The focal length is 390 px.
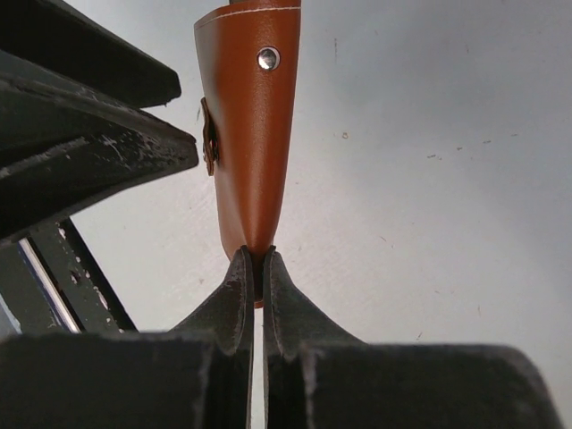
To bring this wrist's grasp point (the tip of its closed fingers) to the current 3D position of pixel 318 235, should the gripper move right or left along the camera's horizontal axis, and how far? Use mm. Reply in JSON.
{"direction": "right", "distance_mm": 33}

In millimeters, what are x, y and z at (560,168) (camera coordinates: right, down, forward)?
(157, -26, 228)

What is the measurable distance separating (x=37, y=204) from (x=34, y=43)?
6.2cm

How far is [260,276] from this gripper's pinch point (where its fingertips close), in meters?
0.02

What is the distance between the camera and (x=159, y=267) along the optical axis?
32.6 centimetres

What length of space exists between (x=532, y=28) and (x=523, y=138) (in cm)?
6.1

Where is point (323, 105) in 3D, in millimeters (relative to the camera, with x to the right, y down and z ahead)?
(25, -75, 267)

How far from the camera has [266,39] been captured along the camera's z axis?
4.31 inches

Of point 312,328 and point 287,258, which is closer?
point 312,328

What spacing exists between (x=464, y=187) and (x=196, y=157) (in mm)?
178

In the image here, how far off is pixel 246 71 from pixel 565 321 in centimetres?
24.0

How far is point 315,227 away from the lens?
278mm

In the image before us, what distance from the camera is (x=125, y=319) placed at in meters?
0.35

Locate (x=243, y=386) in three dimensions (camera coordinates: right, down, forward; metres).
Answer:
(-0.005, 0.021, 0.047)

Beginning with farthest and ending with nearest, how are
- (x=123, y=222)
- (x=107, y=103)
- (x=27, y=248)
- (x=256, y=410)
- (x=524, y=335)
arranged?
(x=27, y=248) → (x=123, y=222) → (x=524, y=335) → (x=107, y=103) → (x=256, y=410)

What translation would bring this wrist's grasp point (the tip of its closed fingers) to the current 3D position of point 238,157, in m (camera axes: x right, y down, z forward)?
(-0.005, -0.035, -0.024)

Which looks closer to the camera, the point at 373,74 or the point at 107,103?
the point at 107,103

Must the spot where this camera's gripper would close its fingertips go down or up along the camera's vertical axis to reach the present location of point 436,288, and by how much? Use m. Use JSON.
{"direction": "down", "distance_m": 0.031}

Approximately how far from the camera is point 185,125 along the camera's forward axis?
0.993ft

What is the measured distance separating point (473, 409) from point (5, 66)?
12.6 cm

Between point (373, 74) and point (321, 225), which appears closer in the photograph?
point (373, 74)

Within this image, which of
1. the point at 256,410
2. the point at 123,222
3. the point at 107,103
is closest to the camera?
the point at 256,410

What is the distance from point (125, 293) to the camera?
34.2 centimetres

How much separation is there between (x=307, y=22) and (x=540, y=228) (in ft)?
0.64

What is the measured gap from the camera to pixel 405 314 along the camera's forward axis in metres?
0.27

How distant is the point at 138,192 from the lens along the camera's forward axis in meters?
0.33

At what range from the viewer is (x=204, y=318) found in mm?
83
